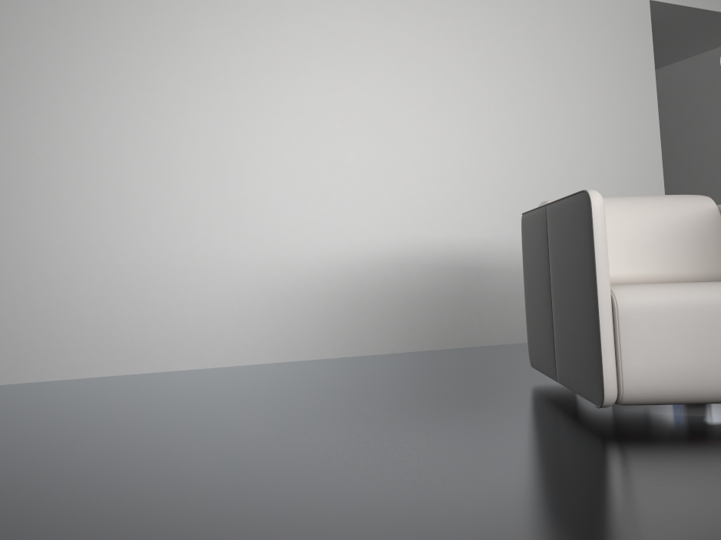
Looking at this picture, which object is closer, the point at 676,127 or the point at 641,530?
the point at 641,530

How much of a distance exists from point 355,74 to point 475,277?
1.35 meters

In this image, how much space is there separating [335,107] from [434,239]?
0.93m

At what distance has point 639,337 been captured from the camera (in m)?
1.89

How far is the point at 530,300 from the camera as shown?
2647 millimetres

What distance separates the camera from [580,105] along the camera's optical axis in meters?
4.28

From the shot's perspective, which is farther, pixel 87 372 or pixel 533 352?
pixel 87 372

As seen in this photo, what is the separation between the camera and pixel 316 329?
11.6ft

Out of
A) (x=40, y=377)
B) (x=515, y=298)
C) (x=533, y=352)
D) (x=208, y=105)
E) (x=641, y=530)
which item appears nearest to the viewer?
(x=641, y=530)

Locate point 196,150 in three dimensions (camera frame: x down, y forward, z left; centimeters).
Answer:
(-59, 330, 81)

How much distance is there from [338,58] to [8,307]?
6.71ft

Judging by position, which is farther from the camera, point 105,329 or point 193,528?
point 105,329

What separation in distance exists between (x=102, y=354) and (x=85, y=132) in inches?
40.7

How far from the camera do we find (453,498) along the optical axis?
137 cm

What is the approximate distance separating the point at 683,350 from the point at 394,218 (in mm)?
2033

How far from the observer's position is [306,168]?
3530mm

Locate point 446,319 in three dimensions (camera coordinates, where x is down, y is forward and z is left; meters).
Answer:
(0.27, 3.85, -0.48)

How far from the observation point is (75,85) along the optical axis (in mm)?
3078

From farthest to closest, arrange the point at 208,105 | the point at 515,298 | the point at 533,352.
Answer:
the point at 515,298 > the point at 208,105 > the point at 533,352

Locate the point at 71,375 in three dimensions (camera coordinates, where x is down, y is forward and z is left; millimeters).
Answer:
(469, 3075, 1294)

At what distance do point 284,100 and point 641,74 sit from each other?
255 cm

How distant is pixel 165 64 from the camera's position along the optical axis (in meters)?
3.24

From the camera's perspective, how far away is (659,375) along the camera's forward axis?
1888 mm
